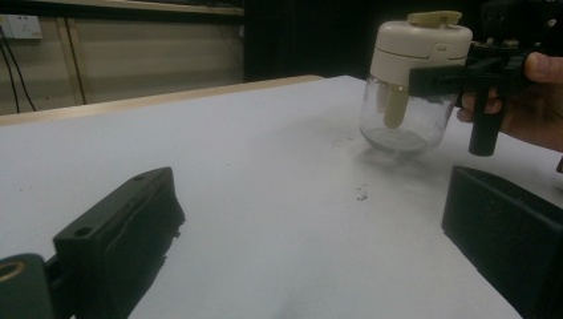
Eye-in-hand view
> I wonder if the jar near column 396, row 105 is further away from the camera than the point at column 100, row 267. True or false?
true
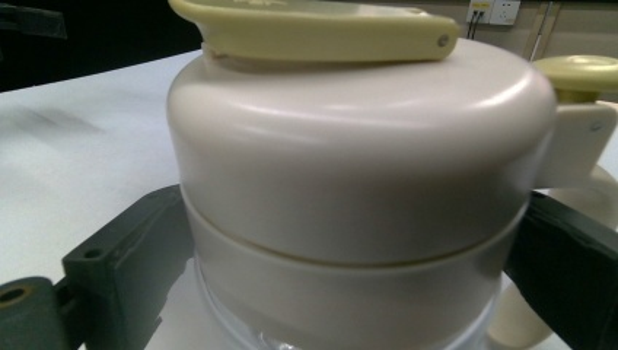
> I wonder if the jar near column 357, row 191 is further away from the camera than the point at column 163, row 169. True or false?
false
